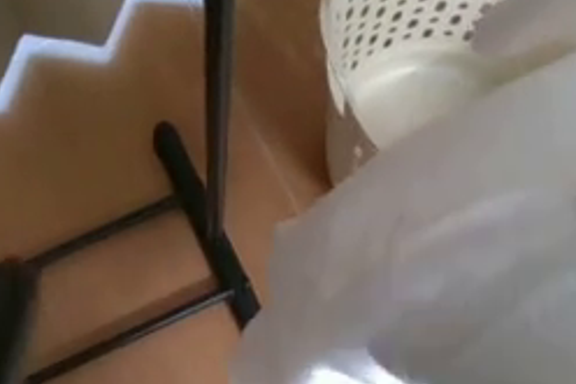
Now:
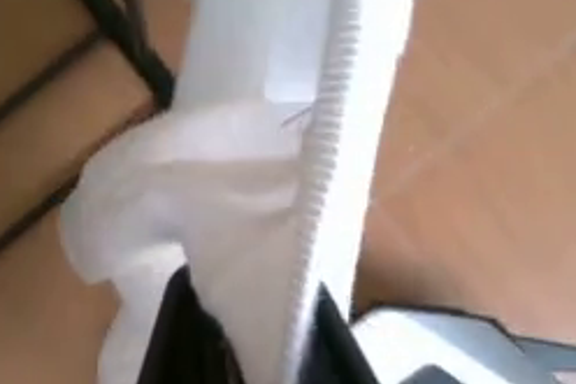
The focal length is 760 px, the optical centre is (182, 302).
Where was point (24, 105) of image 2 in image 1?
[78, 254]
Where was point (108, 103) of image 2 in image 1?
[158, 277]
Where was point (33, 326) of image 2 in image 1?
out of view
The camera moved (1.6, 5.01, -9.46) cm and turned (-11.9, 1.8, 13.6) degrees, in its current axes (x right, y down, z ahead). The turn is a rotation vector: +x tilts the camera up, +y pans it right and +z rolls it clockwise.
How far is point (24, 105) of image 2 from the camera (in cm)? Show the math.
In image 1: (78, 254)
Lens distortion: small
Without the rotation = (78, 254) rotated by (11.9, -1.8, -13.6) degrees = (22, 122)
Parallax in y = 122 - 105 = 17 px
Pixels from centre = 122 - 302 = -180 px
Depth = (focal length · move down - pixels from centre · move ahead) / parallax = (760 · 5.01 - (-180) · (-9.46)) / 17 = (3807.6 - 1702.8) / 17 = 2104.8 / 17 = 123.8 cm
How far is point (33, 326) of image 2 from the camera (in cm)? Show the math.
In image 1: out of view, so can't triangulate
Depth by eye ≈ 122.4 cm
